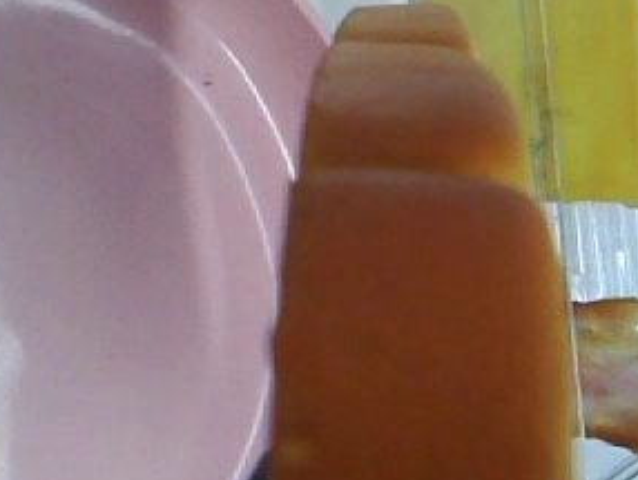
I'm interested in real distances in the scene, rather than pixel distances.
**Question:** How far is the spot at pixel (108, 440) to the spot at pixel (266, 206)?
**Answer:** 7.1 centimetres

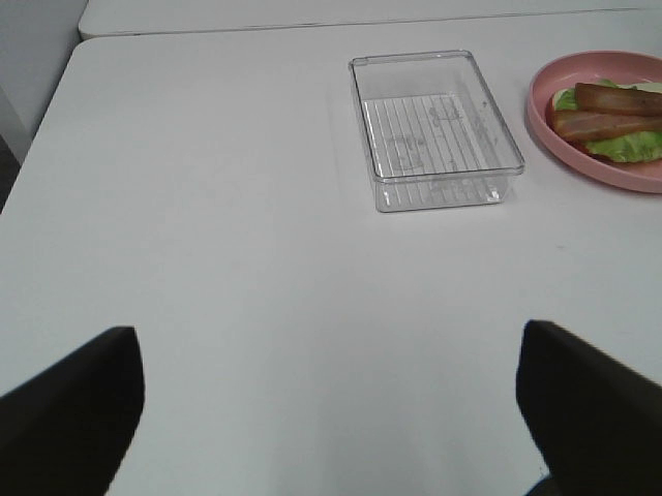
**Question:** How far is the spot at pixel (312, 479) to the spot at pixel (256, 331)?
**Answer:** 11.6 centimetres

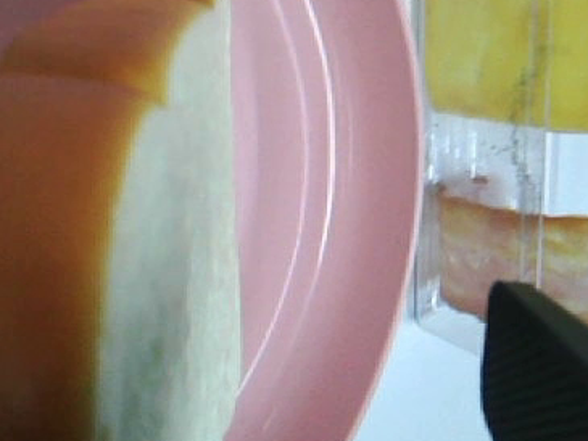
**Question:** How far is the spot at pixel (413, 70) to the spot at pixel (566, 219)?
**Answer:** 8.4 centimetres

